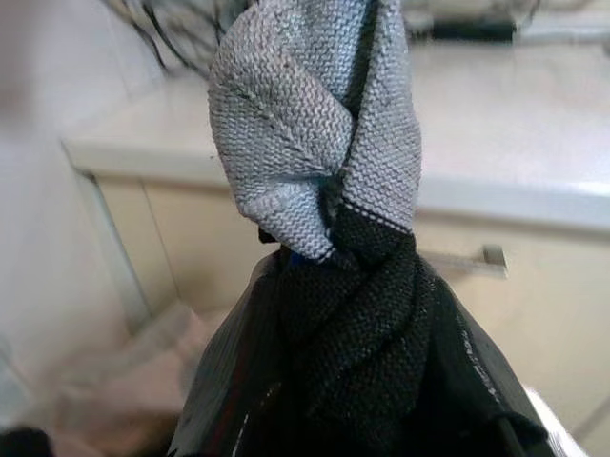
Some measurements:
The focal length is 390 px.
[INFO] pixel column 345, row 354 depth estimate (cm): 5.8
[INFO] pixel column 345, row 354 distance from pixel column 235, row 196 (cm): 3.2
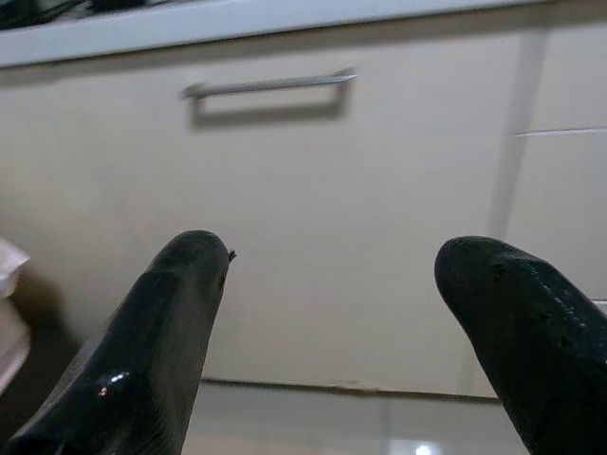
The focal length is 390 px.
[INFO] pixel column 228, row 48 depth estimate (cm): 41.8
[INFO] pixel column 228, row 48 distance from pixel column 362, row 107 (cm): 16.0
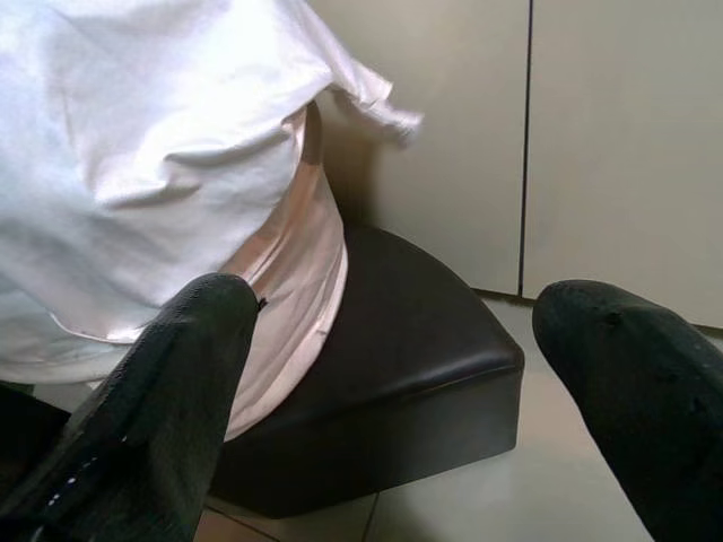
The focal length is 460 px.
[INFO] pixel column 62, row 177 depth estimate (cm): 20.2
[INFO] pixel column 547, row 31 distance from pixel column 62, row 177 (cm): 39.2
